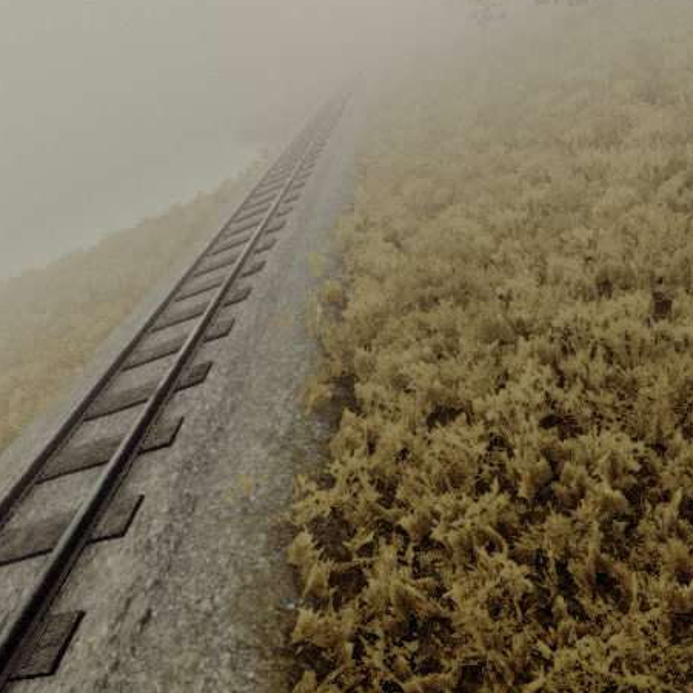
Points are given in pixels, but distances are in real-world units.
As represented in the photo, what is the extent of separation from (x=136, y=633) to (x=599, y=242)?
22.1 ft

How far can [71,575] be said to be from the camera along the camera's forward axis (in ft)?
14.8

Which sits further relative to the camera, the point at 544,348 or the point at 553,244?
the point at 553,244

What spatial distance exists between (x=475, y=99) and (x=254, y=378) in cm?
1421

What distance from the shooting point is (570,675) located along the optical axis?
2390 mm

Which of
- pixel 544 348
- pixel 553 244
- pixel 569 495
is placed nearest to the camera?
pixel 569 495

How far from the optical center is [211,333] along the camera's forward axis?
7.93 meters

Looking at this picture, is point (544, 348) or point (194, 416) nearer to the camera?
point (544, 348)

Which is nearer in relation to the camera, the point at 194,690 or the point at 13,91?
the point at 194,690

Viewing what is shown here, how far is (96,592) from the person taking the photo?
4192 mm

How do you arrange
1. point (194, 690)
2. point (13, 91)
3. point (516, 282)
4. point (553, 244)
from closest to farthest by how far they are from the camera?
point (194, 690) < point (516, 282) < point (553, 244) < point (13, 91)

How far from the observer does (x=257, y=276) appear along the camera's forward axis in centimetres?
961

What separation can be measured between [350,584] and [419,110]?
20223mm

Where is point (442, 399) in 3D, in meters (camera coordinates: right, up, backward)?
(1.06, -0.59, -5.30)

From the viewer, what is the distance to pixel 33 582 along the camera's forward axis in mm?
4259

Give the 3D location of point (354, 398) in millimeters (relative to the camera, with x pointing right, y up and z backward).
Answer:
(117, -648, -6023)

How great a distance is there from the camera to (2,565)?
16.6ft

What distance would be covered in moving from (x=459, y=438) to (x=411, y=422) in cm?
99

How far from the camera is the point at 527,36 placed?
943 inches

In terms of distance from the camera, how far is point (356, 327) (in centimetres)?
707
